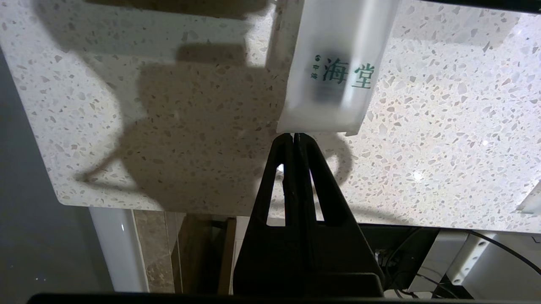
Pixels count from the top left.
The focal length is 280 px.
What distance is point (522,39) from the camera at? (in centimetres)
15.0

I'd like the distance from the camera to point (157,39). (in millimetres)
145

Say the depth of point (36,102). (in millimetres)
161

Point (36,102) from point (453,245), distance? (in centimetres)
52.8

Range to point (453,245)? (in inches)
16.7

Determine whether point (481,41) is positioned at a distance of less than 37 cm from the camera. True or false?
True.

